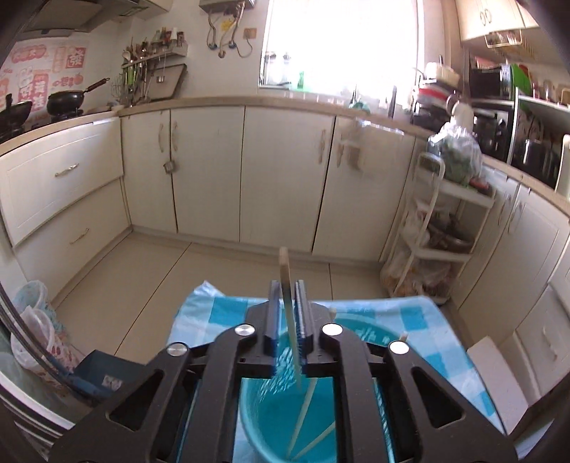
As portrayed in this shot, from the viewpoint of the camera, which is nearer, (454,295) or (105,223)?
(454,295)

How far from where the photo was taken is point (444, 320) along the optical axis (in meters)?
0.321

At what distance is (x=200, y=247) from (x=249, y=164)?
54.1 cm

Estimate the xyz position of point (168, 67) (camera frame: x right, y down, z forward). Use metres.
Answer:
(-0.792, -1.132, 1.033)

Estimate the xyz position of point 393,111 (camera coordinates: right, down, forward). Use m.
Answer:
(0.662, -0.721, 1.046)

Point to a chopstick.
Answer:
(285, 270)

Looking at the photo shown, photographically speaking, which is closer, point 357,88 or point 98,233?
point 98,233

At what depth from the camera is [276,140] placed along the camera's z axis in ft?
2.756

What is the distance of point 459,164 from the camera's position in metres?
0.554

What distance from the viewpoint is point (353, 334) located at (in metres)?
0.075

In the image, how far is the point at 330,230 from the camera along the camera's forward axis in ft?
3.336

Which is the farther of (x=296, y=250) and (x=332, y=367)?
(x=296, y=250)

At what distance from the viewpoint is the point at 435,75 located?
0.787 meters

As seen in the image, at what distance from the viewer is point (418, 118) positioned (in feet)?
3.333

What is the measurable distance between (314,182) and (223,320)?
728 mm

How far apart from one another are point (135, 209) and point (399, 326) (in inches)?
52.89

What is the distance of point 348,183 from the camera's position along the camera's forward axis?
0.887 metres

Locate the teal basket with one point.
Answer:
(257,420)

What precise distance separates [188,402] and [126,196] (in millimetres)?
1351
